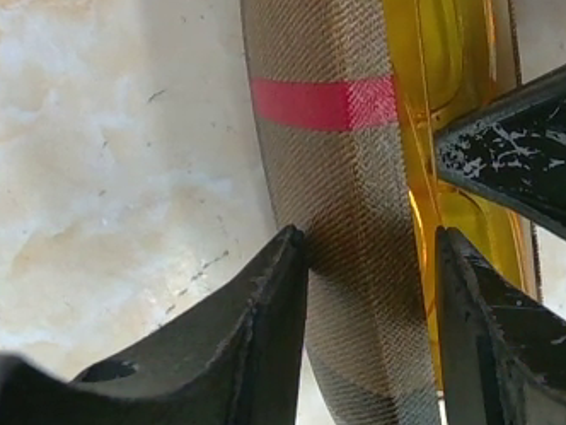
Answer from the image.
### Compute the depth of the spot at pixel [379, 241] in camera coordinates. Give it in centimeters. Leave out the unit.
13.3

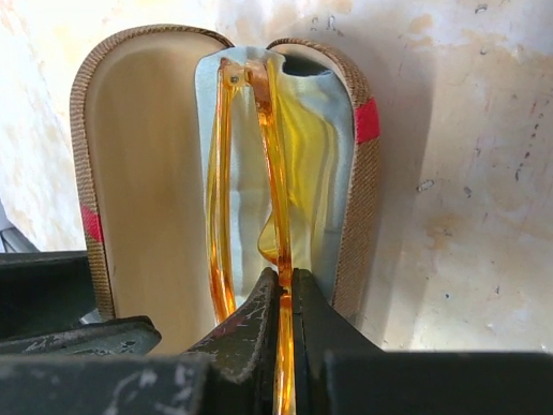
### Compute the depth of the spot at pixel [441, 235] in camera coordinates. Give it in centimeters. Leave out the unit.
12.7

